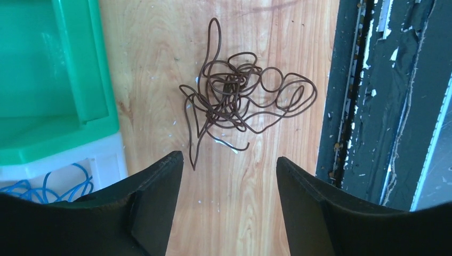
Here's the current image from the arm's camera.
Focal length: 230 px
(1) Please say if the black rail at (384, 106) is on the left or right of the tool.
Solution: Right.
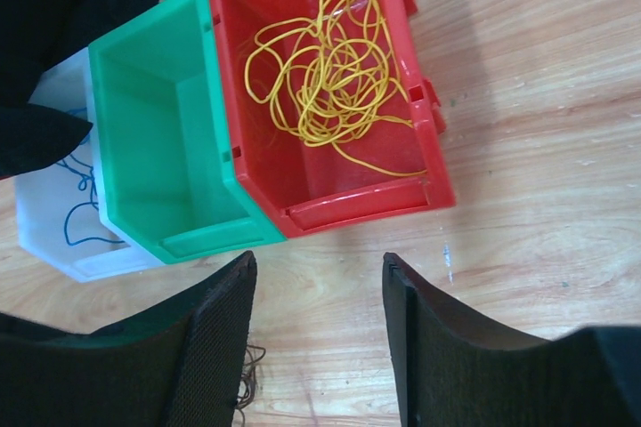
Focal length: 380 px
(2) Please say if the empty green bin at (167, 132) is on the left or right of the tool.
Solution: Left.
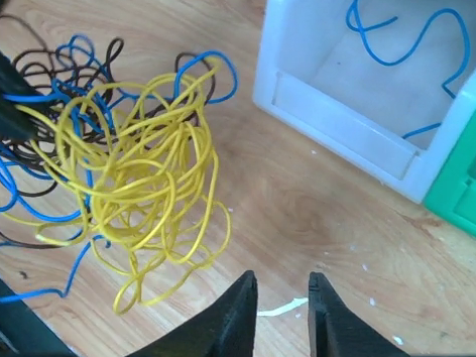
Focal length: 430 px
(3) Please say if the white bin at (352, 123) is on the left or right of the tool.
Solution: Right.
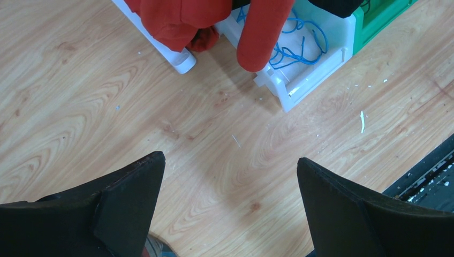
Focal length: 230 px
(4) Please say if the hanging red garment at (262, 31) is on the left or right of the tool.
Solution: Right.
